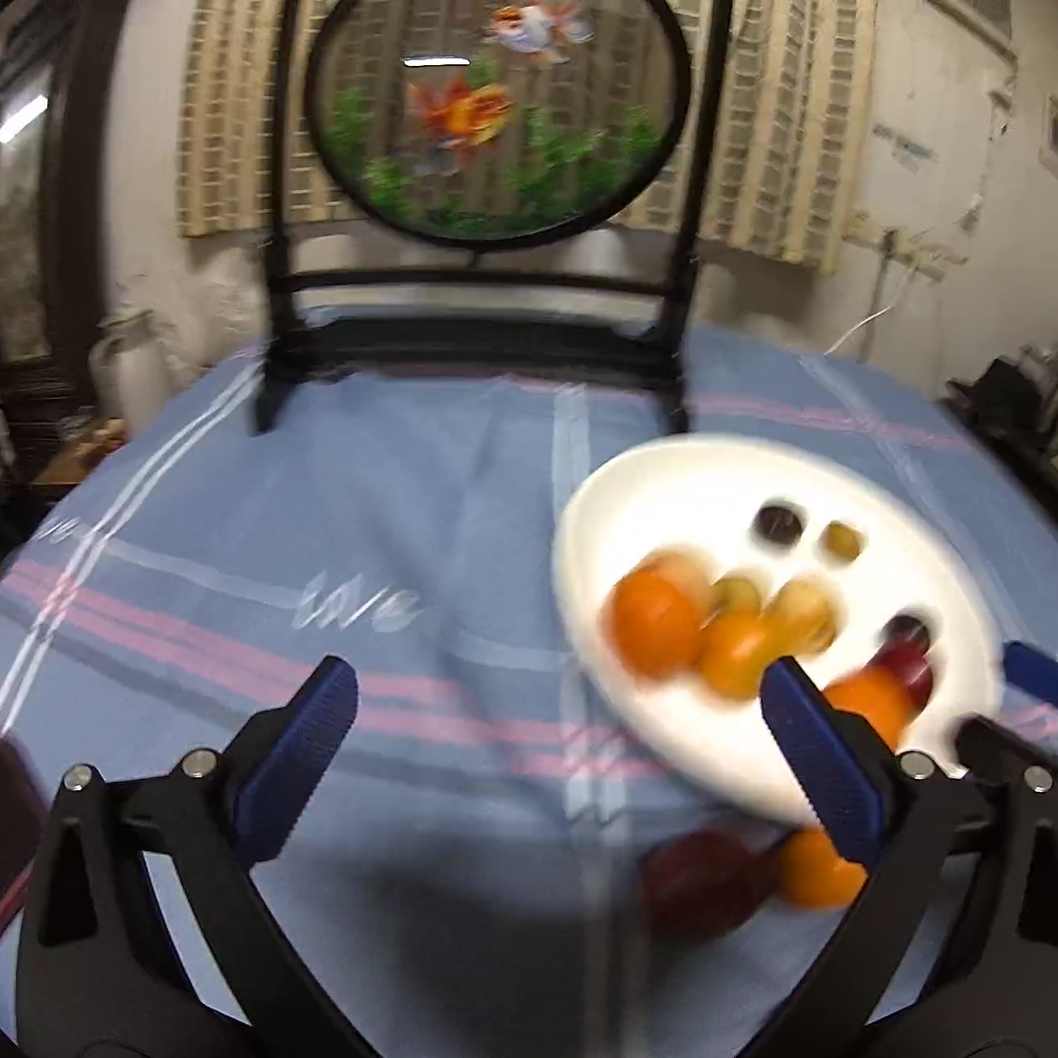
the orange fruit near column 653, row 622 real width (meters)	0.042
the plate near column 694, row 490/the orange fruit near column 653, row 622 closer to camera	orange fruit
